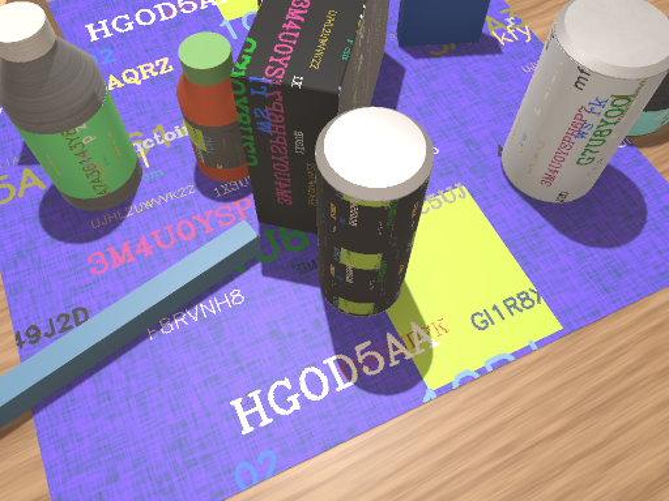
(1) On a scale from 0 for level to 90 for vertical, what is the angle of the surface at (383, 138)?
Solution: approx. 0°
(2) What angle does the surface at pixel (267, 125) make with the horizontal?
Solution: approx. 90°
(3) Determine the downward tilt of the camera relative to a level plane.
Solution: approx. 61°
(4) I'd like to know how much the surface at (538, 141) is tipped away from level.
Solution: approx. 90°
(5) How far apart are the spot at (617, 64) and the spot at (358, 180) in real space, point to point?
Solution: approx. 158 mm
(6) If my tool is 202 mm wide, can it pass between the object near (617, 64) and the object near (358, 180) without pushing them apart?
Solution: no
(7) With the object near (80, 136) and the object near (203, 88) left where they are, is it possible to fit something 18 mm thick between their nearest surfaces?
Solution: yes
